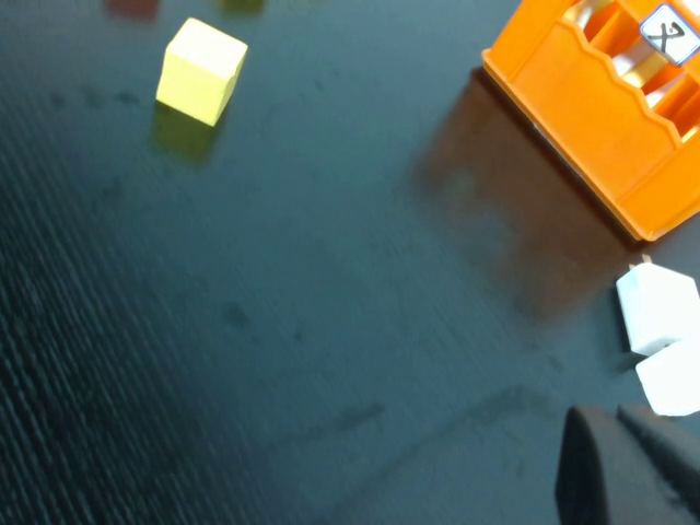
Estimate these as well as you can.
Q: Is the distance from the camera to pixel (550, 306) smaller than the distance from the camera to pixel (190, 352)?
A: no
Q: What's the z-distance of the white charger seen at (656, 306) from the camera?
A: 410 mm
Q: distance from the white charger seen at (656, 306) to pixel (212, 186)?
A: 275 mm
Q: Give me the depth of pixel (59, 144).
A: 330 mm
